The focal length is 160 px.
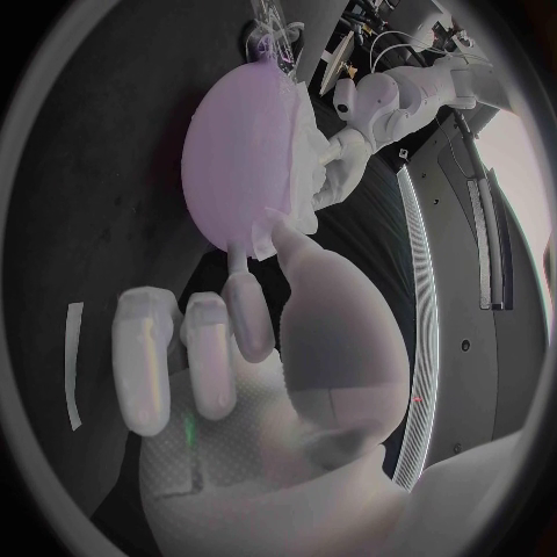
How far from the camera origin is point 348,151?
0.182 meters

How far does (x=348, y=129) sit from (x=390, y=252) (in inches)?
48.53

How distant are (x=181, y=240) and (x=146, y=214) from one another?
101 millimetres

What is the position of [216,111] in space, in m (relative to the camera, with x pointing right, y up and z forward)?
(-0.046, 0.106, 0.092)

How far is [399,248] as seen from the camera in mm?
1169

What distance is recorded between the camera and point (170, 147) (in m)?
0.118

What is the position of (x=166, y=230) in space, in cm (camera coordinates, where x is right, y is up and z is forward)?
(-14.8, 5.2, 18.0)

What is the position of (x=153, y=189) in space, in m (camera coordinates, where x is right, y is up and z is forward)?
(-0.129, 0.075, 0.126)

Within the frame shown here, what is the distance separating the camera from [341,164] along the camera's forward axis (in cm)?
20.2

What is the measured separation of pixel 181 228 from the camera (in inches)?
8.47

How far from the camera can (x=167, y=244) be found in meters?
0.197

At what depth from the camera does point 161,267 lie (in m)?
0.205

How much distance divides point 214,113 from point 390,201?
1.975m

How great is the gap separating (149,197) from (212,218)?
0.079 m

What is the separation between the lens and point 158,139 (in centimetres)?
10.0

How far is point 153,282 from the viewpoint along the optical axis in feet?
0.645

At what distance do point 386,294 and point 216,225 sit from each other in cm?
115.6
